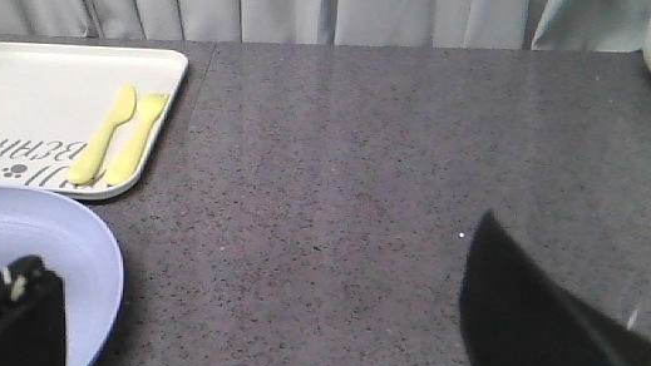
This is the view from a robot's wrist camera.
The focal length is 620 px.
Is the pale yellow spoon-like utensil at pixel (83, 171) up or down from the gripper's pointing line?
down
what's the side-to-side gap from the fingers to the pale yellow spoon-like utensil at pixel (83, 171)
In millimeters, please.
139 millimeters left
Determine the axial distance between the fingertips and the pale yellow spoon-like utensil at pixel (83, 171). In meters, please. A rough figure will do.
approximately 0.37 meters
